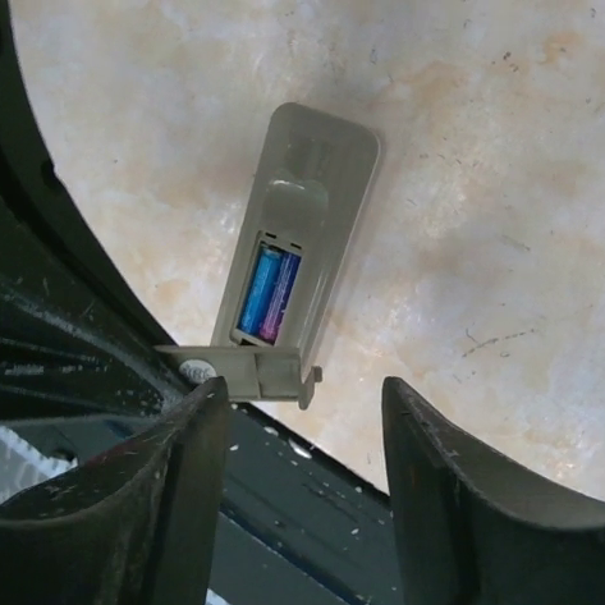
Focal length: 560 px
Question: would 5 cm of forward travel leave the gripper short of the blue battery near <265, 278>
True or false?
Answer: true

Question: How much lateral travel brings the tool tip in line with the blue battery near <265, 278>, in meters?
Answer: 0.021 m to the left or so.

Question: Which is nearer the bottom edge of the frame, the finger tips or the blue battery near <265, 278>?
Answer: The finger tips are nearer the bottom of the frame than the blue battery near <265, 278>.

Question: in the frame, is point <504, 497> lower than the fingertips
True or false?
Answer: True.

